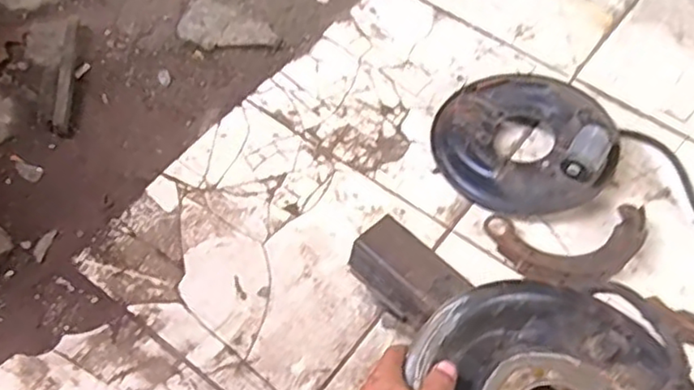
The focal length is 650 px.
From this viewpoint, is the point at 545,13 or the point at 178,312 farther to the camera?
the point at 545,13

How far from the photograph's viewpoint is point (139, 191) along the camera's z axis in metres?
0.974

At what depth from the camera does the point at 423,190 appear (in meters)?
1.038

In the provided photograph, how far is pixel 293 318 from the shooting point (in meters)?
0.882

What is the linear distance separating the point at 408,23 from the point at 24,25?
695 millimetres

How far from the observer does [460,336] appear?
0.554 metres

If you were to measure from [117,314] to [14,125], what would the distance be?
391 millimetres

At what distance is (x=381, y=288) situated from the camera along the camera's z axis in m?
0.791

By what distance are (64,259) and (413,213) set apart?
526 mm

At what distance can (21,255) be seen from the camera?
0.881m

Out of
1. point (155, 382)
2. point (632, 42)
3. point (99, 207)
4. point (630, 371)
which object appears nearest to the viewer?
point (630, 371)

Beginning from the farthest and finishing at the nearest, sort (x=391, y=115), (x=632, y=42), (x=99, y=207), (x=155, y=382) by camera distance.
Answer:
(x=632, y=42) > (x=391, y=115) > (x=99, y=207) > (x=155, y=382)

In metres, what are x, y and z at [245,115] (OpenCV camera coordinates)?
(-0.174, -0.132, 1.088)

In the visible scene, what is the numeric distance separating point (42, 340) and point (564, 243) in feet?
2.479

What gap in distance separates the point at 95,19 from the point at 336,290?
68.2 cm

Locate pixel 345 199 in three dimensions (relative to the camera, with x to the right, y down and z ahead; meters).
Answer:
(-0.006, 0.008, 1.015)

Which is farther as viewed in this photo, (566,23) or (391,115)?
(566,23)

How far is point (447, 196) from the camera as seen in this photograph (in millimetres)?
1034

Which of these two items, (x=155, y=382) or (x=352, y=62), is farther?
(x=352, y=62)

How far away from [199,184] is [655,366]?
2.166ft

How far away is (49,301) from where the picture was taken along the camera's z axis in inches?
33.48

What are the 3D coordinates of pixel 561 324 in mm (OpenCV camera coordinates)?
(186, 116, 593)

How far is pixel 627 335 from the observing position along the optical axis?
597 millimetres
